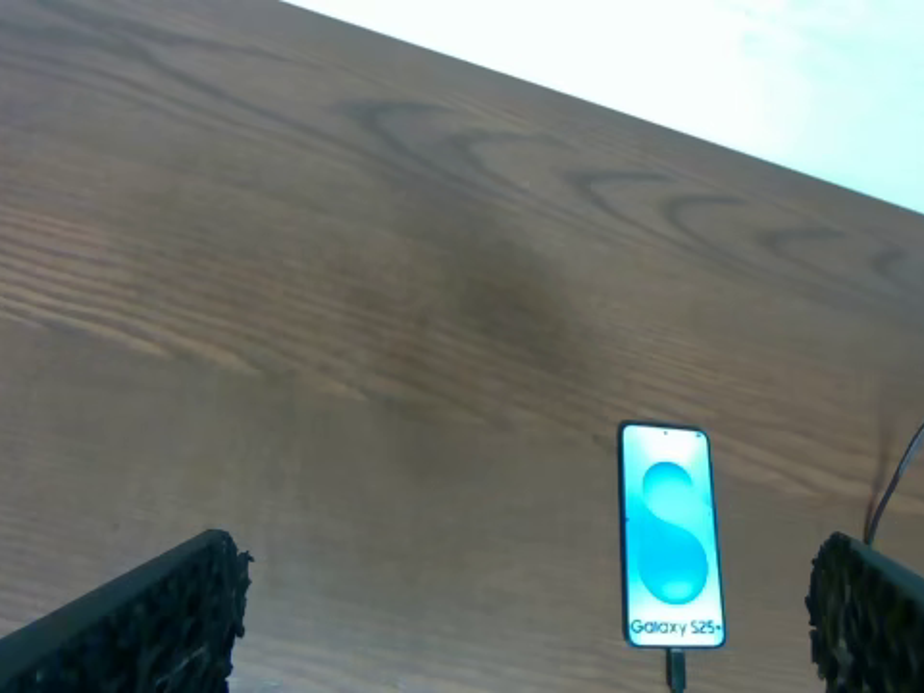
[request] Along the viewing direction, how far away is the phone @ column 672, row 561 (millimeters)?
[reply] 453 millimeters.
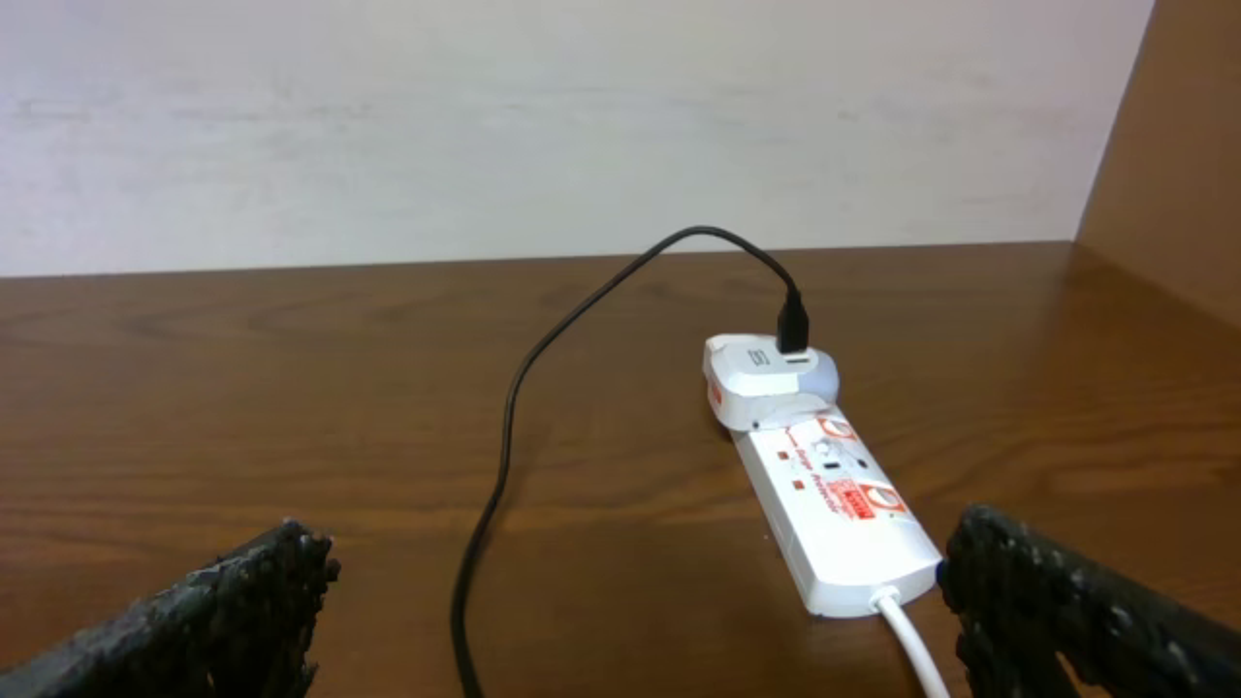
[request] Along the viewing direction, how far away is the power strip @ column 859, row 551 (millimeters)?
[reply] 278 millimeters.
